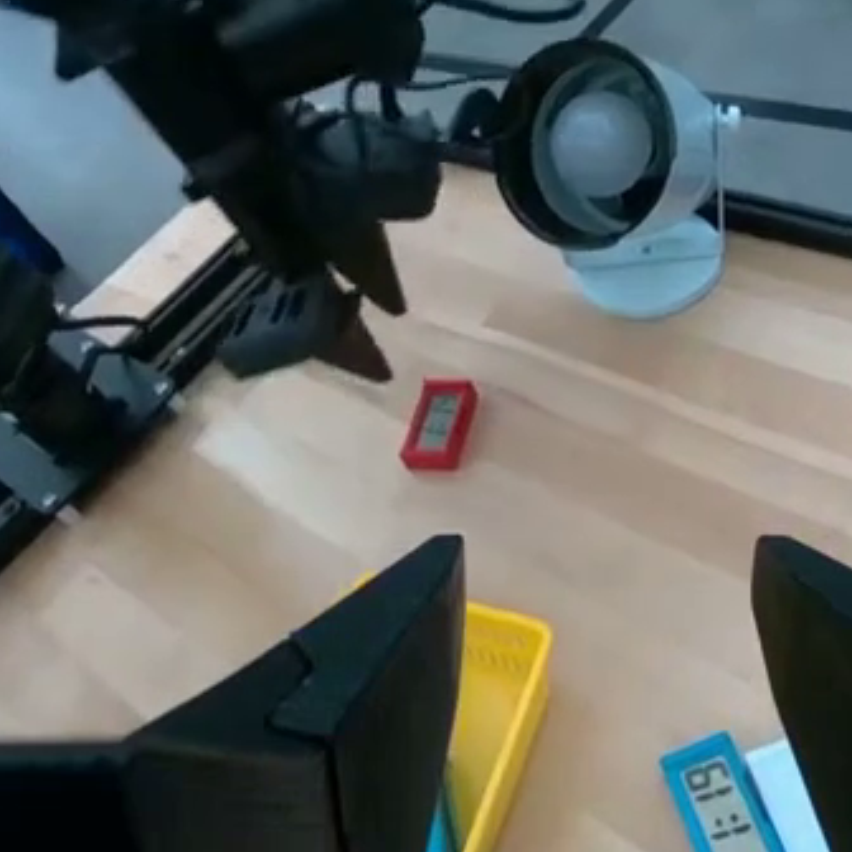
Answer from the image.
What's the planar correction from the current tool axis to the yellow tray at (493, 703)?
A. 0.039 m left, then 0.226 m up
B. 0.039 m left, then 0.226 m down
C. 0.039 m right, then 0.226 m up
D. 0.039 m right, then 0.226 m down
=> B
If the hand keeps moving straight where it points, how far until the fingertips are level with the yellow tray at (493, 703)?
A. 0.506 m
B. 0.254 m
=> B
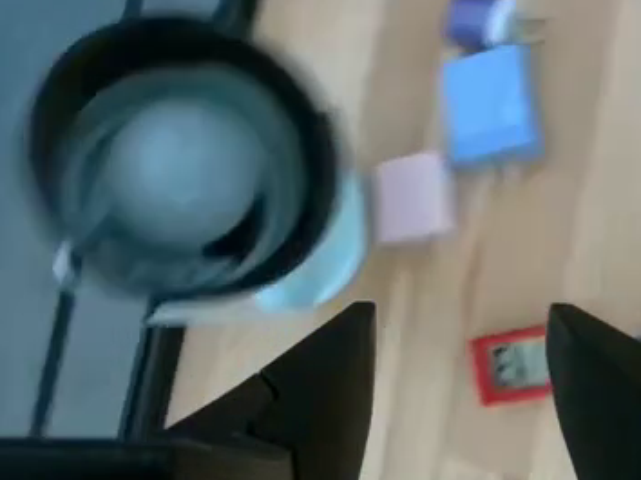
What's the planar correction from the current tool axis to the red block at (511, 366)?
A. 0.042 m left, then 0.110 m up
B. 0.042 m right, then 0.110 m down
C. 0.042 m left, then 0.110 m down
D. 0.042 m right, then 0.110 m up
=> B
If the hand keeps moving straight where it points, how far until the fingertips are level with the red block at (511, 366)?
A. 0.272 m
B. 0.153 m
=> B
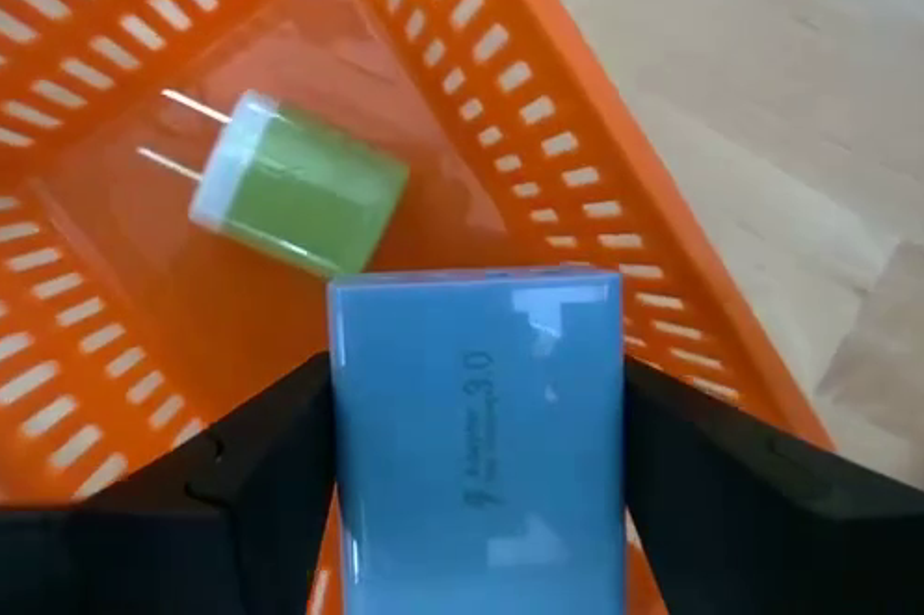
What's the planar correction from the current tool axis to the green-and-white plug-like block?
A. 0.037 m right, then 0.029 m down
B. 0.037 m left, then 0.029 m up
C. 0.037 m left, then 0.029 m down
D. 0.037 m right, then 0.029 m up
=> B
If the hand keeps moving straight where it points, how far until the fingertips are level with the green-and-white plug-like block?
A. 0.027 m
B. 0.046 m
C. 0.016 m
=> A
